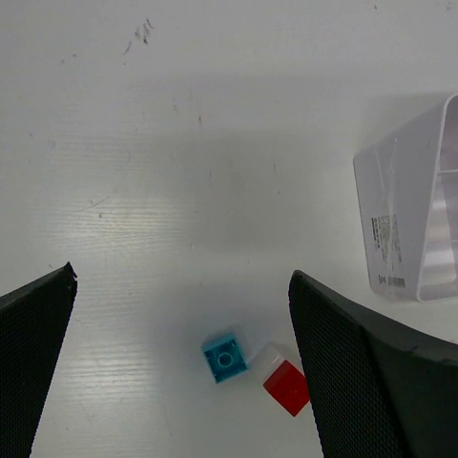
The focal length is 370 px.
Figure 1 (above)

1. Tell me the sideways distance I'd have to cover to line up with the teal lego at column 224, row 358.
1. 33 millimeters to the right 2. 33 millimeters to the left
1
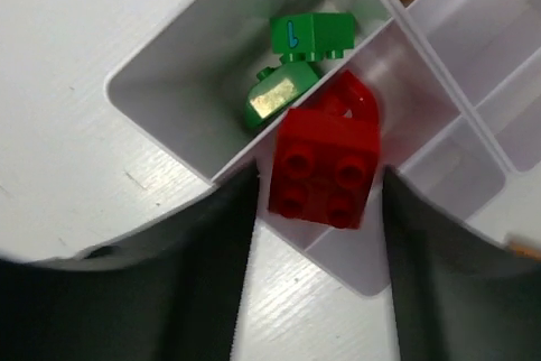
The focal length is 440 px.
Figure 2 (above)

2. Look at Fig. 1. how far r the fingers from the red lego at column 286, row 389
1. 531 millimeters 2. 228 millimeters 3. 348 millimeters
2
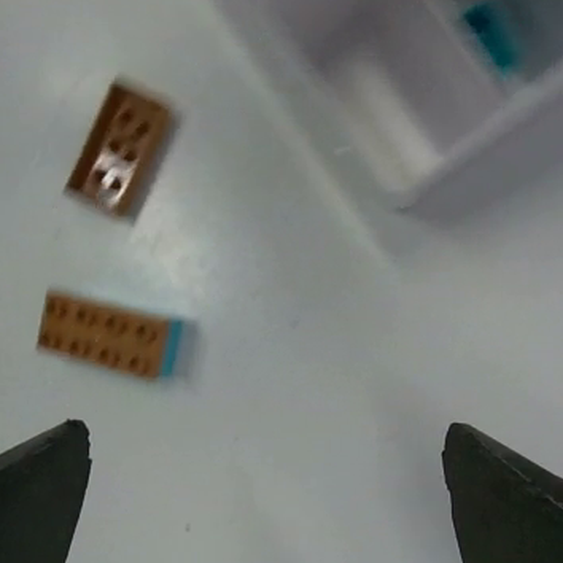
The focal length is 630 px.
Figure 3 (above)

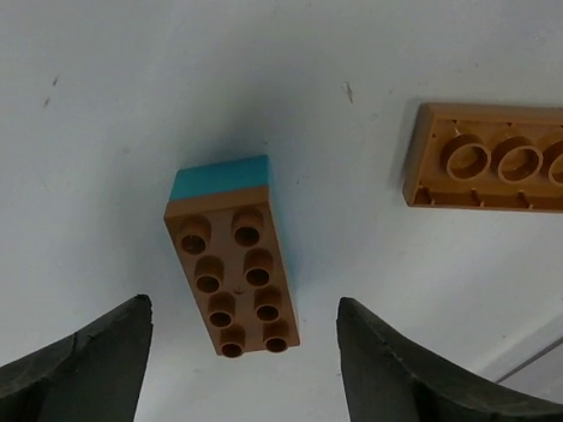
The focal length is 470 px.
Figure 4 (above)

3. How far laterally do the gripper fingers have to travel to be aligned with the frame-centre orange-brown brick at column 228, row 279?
5 millimeters to the left
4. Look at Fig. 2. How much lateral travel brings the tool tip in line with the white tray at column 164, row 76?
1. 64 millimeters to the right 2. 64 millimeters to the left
2
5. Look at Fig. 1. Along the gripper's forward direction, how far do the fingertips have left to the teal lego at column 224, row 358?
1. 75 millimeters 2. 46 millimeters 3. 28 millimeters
2
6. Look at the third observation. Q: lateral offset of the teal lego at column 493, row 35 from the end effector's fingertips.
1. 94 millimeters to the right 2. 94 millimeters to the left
1
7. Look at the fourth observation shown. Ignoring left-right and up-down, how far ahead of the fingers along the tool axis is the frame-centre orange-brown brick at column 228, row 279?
8 millimeters
